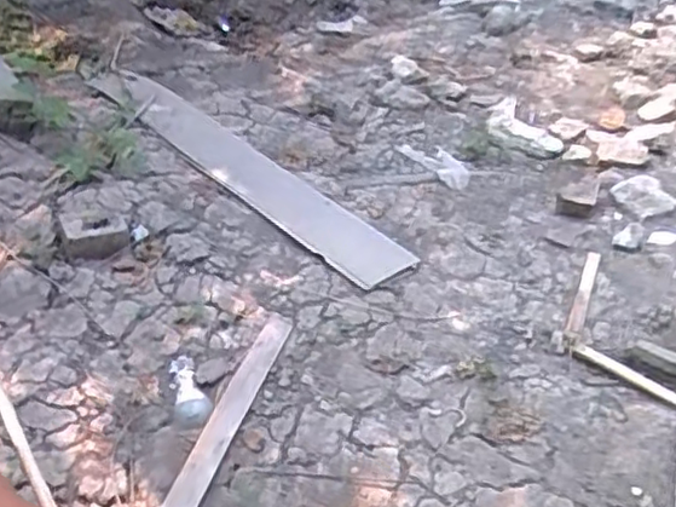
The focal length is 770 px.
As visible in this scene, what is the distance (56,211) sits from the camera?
121.8cm

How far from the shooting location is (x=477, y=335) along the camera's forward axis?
1.124 metres

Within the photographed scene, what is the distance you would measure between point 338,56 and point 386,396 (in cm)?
100.2

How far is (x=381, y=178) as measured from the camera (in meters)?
1.408

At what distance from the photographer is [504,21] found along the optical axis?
1.791 meters

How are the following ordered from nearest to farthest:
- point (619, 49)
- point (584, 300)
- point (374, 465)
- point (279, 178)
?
point (374, 465), point (584, 300), point (279, 178), point (619, 49)

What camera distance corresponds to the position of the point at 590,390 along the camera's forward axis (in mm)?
1058

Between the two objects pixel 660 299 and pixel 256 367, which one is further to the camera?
pixel 660 299

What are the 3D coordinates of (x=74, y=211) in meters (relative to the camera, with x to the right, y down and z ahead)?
(-0.421, -0.068, 1.211)

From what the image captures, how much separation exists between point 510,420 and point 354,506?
249 millimetres

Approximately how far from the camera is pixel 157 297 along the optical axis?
1120 millimetres

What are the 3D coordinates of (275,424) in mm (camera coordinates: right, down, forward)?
(-80, 218, 977)

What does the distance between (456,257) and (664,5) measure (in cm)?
107.1

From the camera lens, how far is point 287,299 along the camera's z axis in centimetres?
114.8

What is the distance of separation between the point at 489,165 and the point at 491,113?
166 millimetres

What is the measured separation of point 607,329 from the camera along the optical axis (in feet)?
3.762

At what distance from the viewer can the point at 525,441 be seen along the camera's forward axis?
3.264 feet

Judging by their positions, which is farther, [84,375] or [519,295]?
[519,295]

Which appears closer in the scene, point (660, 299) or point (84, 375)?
point (84, 375)

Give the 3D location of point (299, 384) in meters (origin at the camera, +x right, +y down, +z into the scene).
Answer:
(-0.052, 0.176, 1.033)

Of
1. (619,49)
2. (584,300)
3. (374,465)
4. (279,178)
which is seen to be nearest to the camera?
(374,465)

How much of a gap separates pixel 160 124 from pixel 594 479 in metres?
0.987

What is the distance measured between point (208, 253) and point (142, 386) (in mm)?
272
